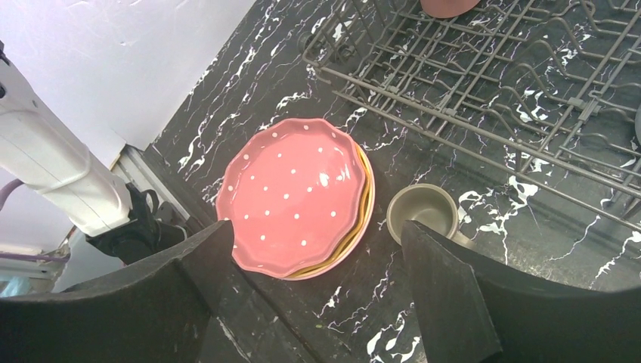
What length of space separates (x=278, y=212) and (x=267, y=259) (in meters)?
0.06

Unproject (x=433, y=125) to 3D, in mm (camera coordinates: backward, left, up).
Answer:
(-395, -136, 72)

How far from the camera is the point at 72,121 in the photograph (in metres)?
0.61

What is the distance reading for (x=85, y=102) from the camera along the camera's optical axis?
61.3cm

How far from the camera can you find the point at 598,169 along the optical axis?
302 mm

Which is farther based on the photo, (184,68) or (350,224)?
(184,68)

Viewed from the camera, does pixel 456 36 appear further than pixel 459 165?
Yes

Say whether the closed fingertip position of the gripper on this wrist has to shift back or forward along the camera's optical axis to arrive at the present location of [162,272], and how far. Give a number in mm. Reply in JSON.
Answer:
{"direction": "back", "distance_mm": 63}

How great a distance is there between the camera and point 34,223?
646mm

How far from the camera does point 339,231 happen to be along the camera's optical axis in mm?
351

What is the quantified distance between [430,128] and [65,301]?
1.293 ft

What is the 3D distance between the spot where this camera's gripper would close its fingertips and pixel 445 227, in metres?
0.23

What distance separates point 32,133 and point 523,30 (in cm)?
52.4

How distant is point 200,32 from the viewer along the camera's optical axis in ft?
2.28

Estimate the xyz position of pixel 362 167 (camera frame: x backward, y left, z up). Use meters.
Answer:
(-0.355, -0.045, 0.019)

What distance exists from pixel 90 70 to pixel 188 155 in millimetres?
239

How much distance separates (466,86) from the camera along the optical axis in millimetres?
391

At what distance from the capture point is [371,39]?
1.578ft

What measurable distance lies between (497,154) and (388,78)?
0.580 ft

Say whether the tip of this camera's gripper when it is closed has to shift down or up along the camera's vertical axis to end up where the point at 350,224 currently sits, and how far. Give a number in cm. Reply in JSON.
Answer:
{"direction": "down", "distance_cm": 2.3}

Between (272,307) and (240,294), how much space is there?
56 millimetres

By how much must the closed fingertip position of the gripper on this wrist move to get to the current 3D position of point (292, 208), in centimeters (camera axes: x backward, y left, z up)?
(-23.9, 2.6, -1.0)

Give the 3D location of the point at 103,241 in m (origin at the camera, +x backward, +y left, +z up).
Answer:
(-0.395, 0.264, -0.069)

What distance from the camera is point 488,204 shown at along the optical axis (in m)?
0.34

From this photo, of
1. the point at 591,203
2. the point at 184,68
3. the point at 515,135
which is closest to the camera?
the point at 591,203

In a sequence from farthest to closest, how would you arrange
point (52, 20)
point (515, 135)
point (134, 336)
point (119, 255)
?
1. point (52, 20)
2. point (119, 255)
3. point (515, 135)
4. point (134, 336)

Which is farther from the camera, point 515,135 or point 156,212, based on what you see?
point 156,212
